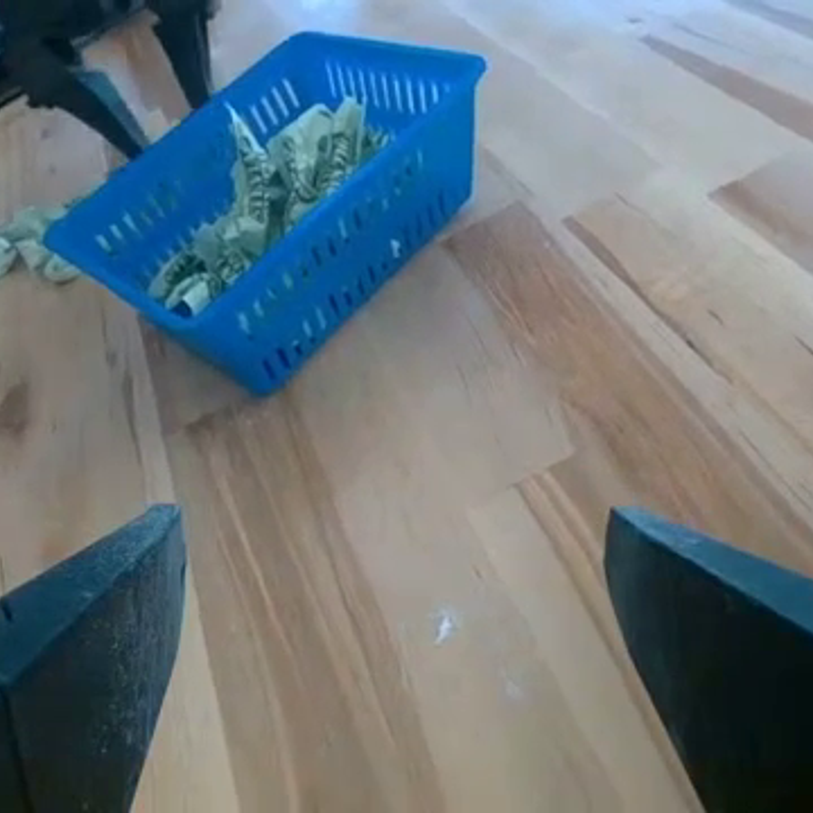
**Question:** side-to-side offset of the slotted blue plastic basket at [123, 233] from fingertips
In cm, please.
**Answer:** 10.5 centimetres left.

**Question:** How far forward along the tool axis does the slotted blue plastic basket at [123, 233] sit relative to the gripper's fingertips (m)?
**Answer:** 0.227 metres.

